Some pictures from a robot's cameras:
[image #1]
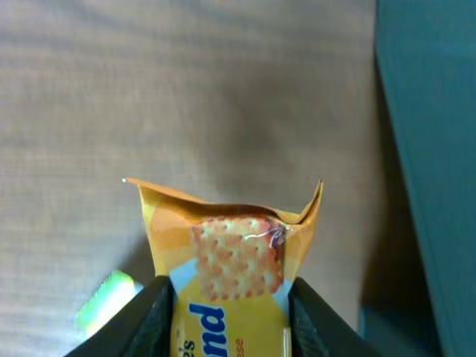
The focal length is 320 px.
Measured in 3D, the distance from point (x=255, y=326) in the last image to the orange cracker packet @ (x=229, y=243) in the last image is 2 cm.
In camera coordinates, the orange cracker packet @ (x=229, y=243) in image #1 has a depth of 8 cm.
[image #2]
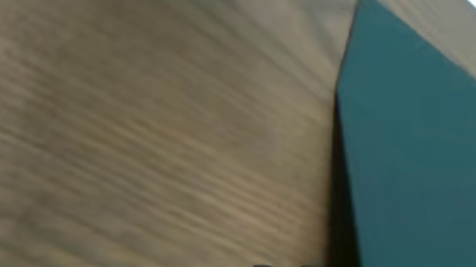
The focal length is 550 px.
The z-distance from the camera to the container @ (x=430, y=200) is 36 cm.
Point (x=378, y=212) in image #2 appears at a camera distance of 31 cm.
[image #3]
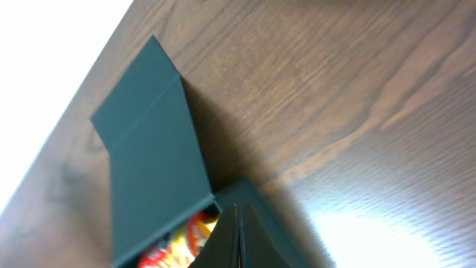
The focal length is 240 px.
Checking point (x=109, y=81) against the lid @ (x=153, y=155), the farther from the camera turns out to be point (x=109, y=81).
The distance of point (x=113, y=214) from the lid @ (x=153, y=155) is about 11 cm.
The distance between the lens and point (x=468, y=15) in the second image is 46 cm.
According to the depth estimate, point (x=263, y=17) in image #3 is 28 cm from the camera.
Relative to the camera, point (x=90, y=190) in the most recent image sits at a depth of 45 cm.
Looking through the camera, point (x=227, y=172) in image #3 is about 32 cm away.
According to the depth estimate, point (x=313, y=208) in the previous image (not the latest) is 34 cm from the camera.
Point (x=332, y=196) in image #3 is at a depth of 26 cm.
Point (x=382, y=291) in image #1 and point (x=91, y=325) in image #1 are 18 cm apart.
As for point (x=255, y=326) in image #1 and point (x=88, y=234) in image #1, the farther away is point (x=88, y=234) in image #1.
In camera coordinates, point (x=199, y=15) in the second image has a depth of 30 cm.
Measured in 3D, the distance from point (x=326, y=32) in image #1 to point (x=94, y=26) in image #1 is 15 cm.
